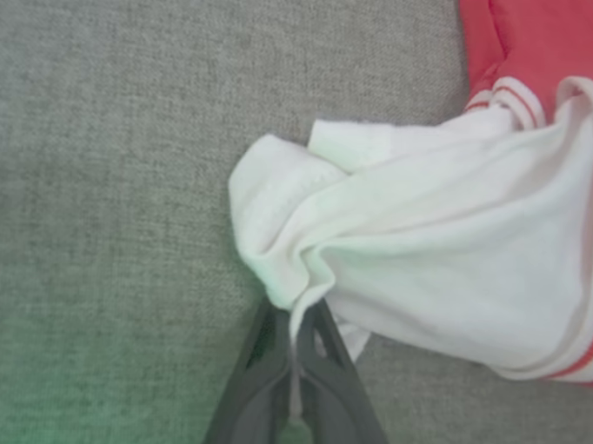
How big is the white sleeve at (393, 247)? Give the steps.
Physical size: about 7.2 cm
Edge pixels: (244, 260), (587, 231)
Size in pixels = sqrt((587 - 244)^2 + (260 - 231)^2) = 344 px
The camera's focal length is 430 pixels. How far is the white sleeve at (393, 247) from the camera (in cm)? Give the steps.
Distance from the camera = focal length * physical size / size in pixels = 430 * 7.2 / 344 = 9.0 cm
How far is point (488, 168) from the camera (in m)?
0.091
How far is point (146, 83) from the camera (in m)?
0.100
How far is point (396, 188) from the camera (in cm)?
8.8
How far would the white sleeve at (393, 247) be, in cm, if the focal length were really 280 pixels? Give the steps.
Distance from the camera = focal length * physical size / size in pixels = 280 * 7.2 / 344 = 5.9 cm
